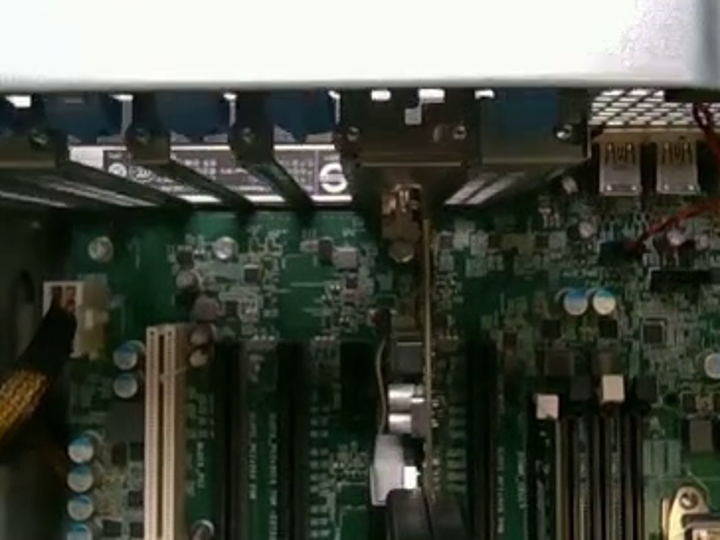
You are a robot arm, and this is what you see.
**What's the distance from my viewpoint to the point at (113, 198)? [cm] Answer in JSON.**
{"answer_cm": 22.6}

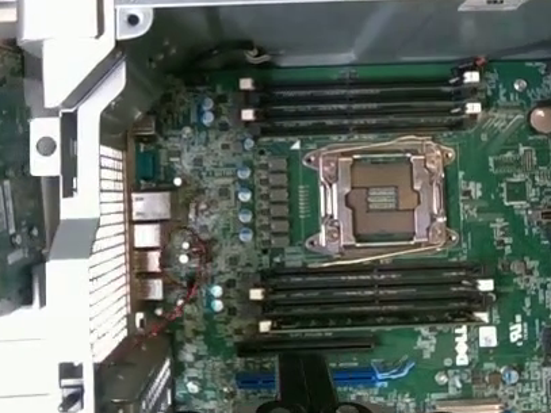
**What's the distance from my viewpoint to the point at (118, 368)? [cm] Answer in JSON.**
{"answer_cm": 28.6}

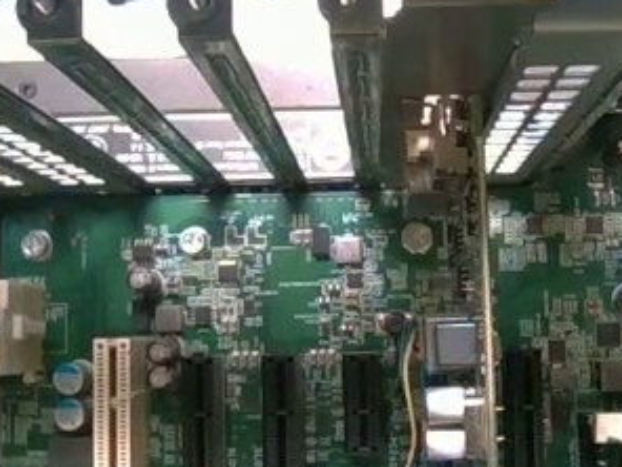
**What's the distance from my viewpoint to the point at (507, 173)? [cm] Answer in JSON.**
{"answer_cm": 20.4}

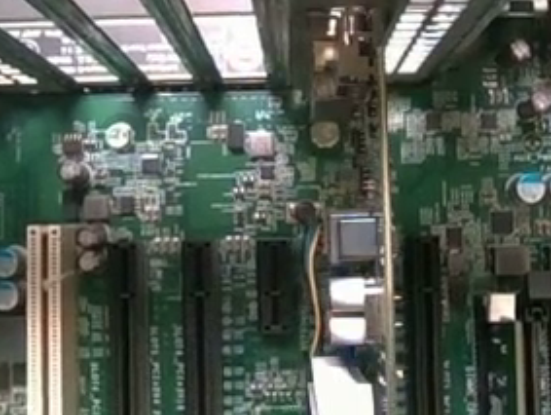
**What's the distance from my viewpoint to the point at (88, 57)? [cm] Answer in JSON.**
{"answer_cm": 18.6}

